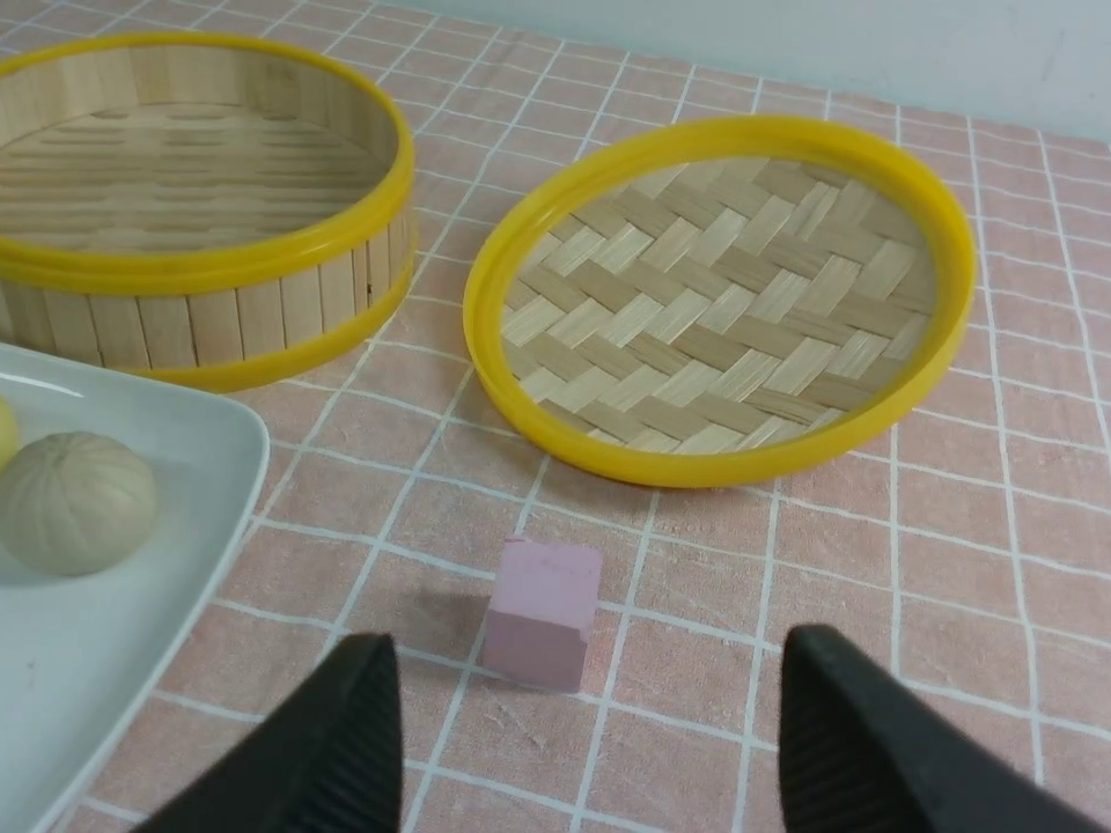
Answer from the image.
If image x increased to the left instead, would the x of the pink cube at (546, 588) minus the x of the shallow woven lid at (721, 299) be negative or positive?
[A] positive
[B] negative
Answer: [A] positive
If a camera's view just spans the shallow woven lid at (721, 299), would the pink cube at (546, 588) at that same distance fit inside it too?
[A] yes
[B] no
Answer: [A] yes
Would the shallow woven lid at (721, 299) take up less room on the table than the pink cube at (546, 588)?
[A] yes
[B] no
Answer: [B] no
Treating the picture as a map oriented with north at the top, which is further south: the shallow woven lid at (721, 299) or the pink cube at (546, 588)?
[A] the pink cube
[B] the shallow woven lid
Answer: [A] the pink cube
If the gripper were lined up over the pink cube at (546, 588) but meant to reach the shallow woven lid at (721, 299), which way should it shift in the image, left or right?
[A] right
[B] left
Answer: [A] right
